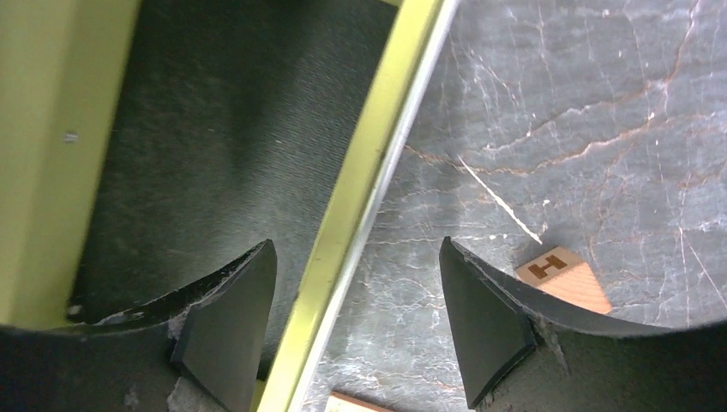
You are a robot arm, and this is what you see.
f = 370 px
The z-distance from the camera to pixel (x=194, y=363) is 7.5cm.
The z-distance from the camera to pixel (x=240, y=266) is 11.1cm.
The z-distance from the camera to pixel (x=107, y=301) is 21.6cm.
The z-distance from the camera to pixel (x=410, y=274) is 22.0cm.
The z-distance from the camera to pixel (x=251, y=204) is 20.6cm.
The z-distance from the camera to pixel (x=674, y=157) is 19.7cm.
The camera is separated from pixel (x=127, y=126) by 19.7cm.
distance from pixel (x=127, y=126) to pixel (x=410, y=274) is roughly 17.7cm
